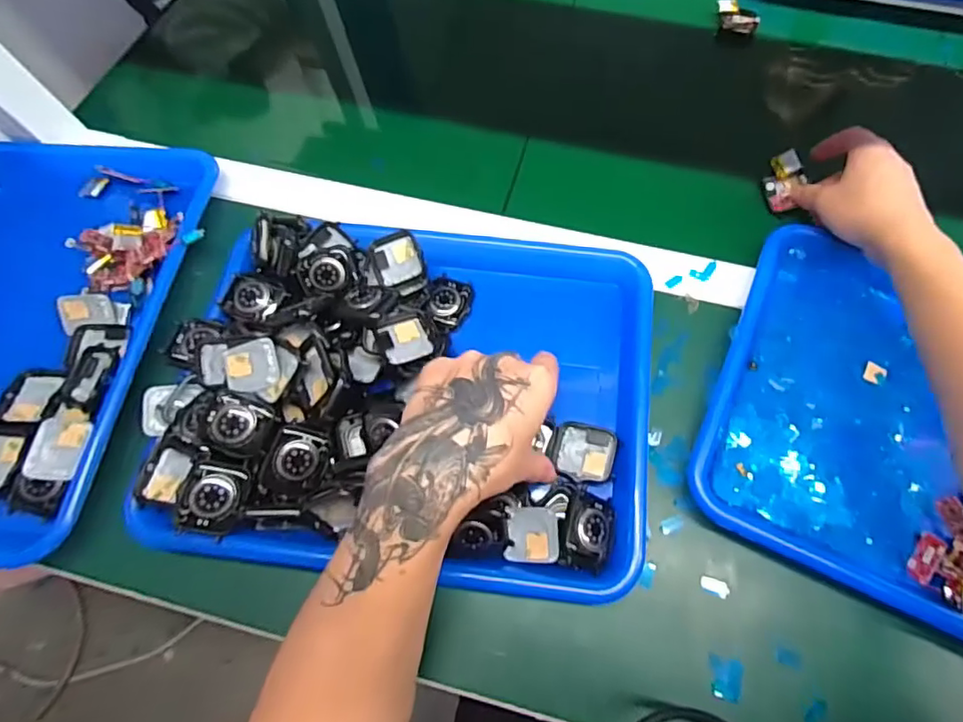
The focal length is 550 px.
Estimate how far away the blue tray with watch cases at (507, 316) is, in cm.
39.8
